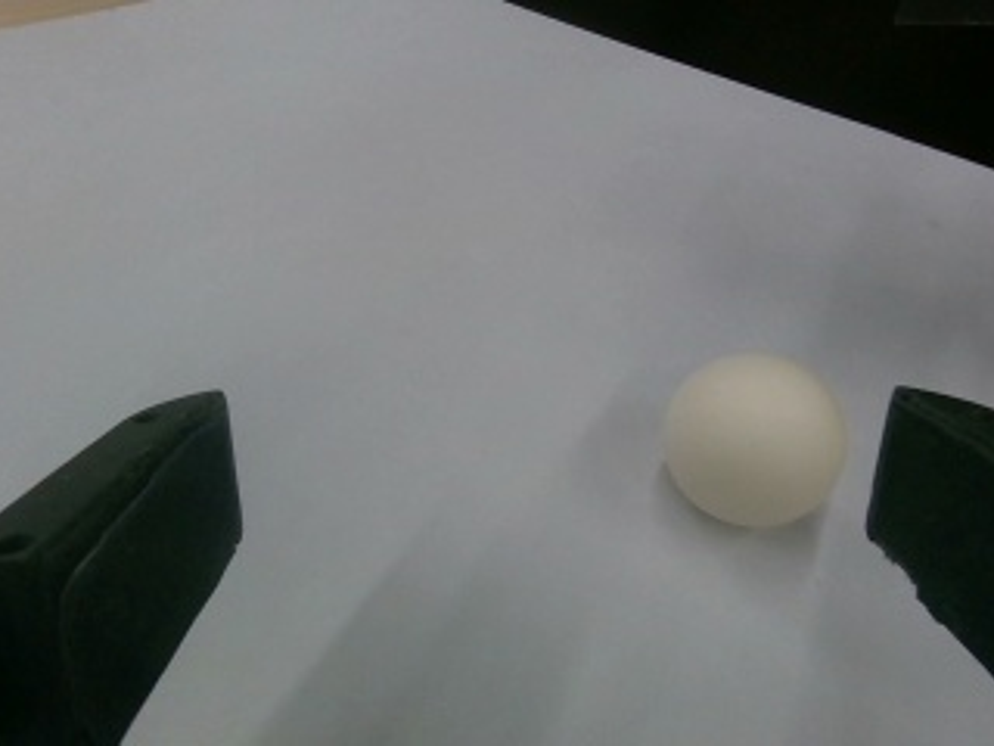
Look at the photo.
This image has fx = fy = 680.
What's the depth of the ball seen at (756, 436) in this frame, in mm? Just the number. 144
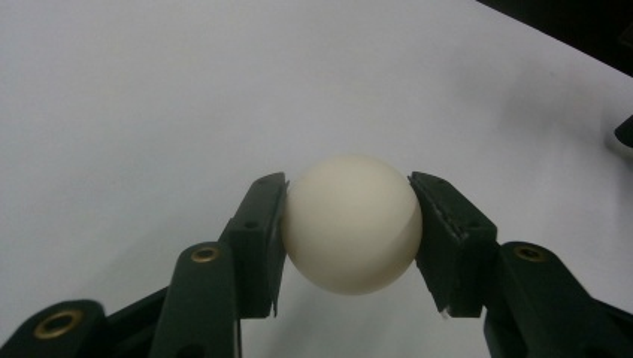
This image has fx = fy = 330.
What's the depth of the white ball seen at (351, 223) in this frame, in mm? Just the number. 70
